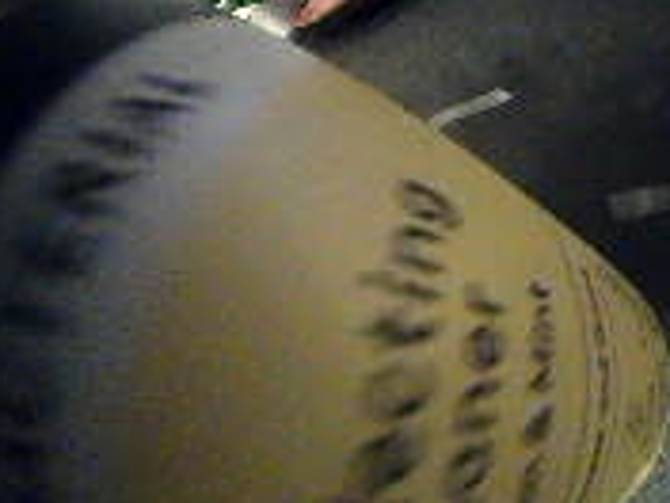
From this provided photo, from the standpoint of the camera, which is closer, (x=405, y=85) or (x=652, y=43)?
(x=652, y=43)

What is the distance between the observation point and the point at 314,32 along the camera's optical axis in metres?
0.352

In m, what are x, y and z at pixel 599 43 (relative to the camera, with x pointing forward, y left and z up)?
(0.078, -0.117, 0.110)

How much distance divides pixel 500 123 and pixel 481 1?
135mm

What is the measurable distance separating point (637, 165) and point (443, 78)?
0.403ft

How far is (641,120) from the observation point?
0.197 feet

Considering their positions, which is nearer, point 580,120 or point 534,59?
point 580,120

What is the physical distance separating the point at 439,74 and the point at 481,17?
0.061m

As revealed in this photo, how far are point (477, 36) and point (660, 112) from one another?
0.125m

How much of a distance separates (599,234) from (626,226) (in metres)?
0.010

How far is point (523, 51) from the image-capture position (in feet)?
0.364

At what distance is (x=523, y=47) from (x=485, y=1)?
0.260ft

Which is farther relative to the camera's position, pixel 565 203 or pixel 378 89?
pixel 378 89

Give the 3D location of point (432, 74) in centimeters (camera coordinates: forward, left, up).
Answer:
(15.7, -5.3, 11.4)

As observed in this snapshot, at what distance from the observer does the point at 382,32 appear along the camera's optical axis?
226 millimetres

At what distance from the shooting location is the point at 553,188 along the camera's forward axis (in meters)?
0.084

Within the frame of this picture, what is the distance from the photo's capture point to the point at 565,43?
0.304ft

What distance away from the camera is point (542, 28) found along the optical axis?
0.105 m

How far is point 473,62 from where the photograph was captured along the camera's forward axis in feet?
0.439

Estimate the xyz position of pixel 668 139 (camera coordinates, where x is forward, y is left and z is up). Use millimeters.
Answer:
(51, -116, 46)

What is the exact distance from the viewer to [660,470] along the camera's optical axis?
0.100 ft
